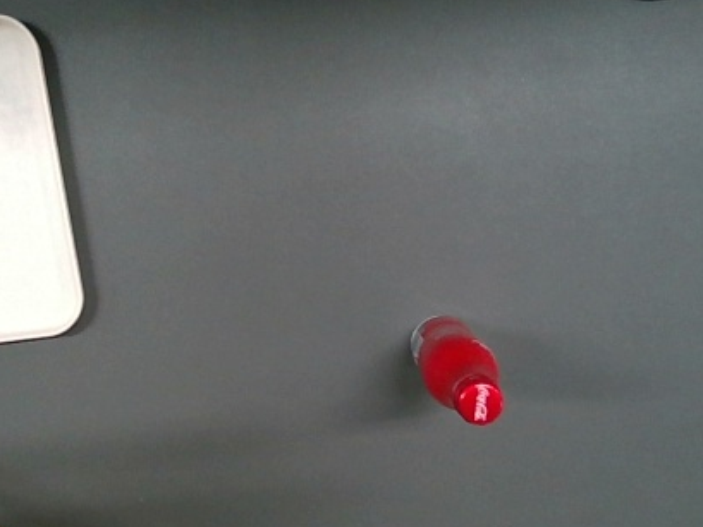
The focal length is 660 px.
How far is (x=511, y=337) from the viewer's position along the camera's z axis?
22.91 inches

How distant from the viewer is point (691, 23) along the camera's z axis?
1.860 ft

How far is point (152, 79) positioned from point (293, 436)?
331 mm

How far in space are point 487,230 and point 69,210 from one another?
0.359 m

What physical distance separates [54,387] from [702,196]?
1.933ft

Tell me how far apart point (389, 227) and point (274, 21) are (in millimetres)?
195

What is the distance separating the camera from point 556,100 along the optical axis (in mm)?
568

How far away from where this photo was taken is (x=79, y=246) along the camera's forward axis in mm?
569

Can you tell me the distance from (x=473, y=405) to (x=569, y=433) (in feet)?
0.822

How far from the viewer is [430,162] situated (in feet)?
1.873

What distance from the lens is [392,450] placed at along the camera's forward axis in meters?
0.587

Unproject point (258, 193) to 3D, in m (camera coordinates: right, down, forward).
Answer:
(-0.079, -0.059, 0.570)

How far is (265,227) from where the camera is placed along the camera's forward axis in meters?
0.572

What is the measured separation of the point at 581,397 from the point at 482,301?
0.412 ft

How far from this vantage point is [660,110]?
57.1 cm

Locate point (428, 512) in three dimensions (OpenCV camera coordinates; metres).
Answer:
(0.071, 0.228, 0.591)

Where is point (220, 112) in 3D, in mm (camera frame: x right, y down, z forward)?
(-110, -126, 564)

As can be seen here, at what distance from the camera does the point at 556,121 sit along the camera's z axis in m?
0.570
